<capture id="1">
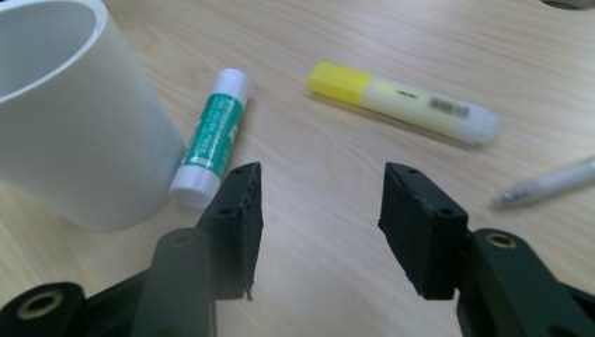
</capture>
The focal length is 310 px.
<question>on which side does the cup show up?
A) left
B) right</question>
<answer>A</answer>
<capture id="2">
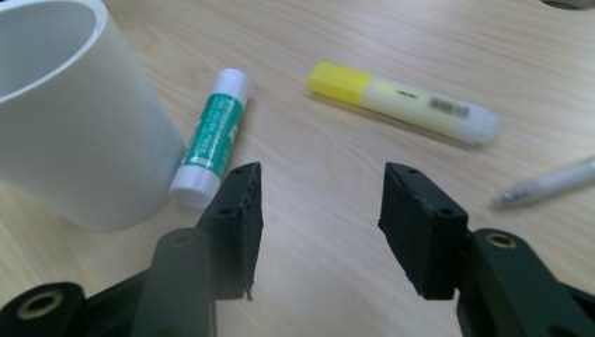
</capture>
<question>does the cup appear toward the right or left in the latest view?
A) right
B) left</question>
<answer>B</answer>
